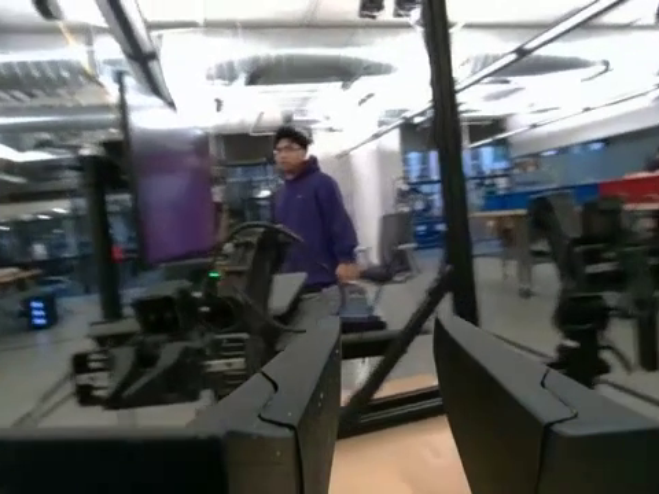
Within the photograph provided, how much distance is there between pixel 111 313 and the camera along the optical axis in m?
1.060

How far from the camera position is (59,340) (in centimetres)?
494.8

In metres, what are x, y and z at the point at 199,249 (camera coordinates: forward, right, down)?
(1.267, -0.365, 0.006)

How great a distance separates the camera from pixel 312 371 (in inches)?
2.95

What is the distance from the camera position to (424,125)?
17.233 feet

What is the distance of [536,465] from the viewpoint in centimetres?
6.0

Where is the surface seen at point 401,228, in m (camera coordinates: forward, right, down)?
(4.781, 0.779, -0.199)

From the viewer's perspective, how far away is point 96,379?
1.477 ft

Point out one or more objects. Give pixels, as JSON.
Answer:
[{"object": "person", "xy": [306, 225]}]

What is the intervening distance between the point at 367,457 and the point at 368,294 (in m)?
0.691

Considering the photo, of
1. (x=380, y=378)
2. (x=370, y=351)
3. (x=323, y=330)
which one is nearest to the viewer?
(x=323, y=330)

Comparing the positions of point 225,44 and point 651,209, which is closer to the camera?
point 651,209

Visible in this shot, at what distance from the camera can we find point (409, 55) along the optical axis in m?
4.184

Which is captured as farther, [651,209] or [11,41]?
[11,41]

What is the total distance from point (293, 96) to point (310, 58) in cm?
98.6

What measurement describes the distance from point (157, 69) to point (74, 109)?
6.688ft

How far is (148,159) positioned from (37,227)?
480.2 cm

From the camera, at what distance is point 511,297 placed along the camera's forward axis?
14.914ft
